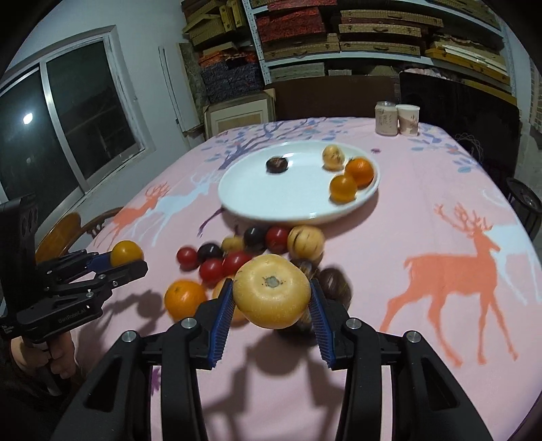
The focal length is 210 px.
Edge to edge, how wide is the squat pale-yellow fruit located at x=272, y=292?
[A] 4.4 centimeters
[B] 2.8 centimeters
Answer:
[A]
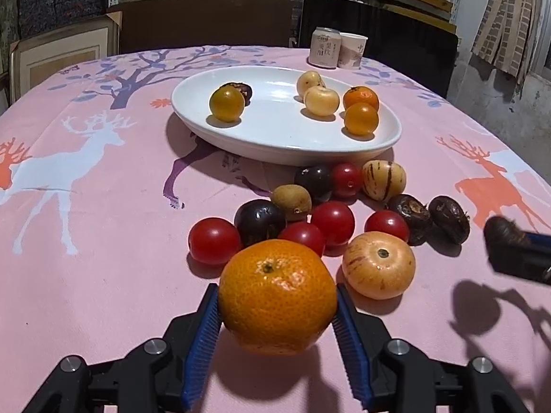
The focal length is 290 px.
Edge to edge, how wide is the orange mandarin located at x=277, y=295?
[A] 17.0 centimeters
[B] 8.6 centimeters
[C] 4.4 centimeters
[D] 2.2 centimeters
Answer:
[C]
